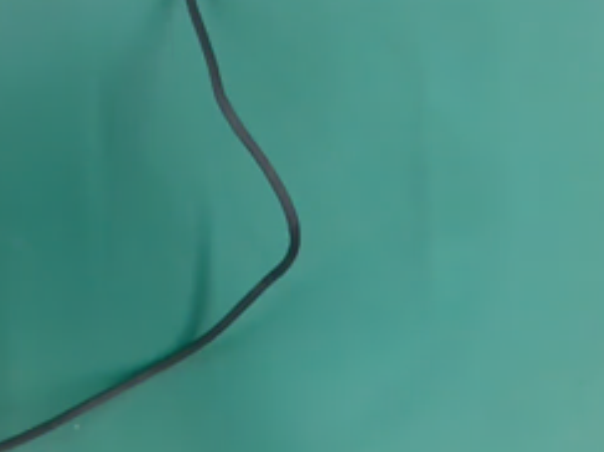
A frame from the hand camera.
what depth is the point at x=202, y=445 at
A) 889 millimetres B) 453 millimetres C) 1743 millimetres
B) 453 millimetres
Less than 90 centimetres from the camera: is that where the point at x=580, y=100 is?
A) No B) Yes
B) Yes
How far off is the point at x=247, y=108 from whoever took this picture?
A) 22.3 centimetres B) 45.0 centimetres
B) 45.0 centimetres
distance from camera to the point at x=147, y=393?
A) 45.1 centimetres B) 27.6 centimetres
A) 45.1 centimetres
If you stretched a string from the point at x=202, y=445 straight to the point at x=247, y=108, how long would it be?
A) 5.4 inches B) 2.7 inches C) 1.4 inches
A) 5.4 inches
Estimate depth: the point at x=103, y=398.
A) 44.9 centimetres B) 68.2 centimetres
A) 44.9 centimetres
